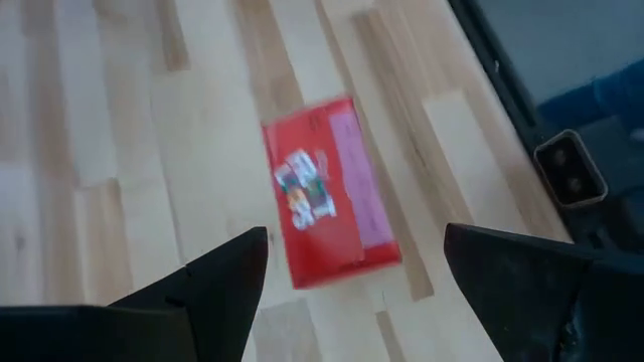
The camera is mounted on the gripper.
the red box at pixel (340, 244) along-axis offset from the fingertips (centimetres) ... 1.7
